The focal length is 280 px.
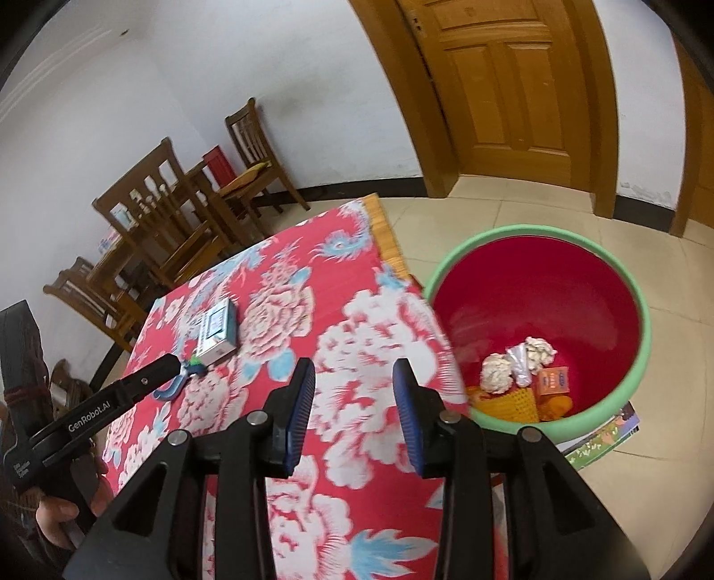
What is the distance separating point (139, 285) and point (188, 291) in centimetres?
141.2

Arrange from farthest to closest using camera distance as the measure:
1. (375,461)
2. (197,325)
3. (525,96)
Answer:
(525,96) → (197,325) → (375,461)

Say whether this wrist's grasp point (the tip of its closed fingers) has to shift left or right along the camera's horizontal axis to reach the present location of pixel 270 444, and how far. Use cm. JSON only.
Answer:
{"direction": "left", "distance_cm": 2.6}

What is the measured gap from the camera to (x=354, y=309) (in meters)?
0.27

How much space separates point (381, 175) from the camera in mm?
1476

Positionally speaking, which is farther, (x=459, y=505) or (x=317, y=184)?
(x=317, y=184)

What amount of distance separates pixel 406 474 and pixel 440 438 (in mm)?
109

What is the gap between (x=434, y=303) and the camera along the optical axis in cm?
29.0

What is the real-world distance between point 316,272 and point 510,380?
341 mm

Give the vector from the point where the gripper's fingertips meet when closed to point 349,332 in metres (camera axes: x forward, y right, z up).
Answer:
(0.124, -0.006, 0.003)

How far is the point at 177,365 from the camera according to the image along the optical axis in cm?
17.7

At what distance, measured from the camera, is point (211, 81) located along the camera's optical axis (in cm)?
140.6

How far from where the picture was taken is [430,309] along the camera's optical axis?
0.774 feet

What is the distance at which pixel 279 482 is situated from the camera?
17.5cm

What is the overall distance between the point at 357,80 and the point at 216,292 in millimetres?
1233

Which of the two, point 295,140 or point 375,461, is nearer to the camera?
point 375,461

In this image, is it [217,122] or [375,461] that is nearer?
[375,461]

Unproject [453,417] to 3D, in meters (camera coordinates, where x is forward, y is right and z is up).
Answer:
(0.074, 0.030, -0.037)

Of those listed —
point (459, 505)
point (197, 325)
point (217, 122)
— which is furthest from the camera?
point (217, 122)

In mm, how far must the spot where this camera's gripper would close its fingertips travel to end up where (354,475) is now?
94

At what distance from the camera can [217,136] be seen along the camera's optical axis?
189.5cm

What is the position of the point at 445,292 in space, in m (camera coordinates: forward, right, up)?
(0.304, 0.104, 0.004)

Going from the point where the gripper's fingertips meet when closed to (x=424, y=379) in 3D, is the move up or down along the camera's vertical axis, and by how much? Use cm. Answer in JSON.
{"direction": "down", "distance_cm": 2.5}

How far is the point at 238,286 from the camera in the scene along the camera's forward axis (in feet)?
1.33

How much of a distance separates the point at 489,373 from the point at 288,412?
39.8 cm

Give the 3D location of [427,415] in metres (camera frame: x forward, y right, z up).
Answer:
(0.080, 0.024, -0.038)

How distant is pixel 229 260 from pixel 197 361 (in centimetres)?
25.5
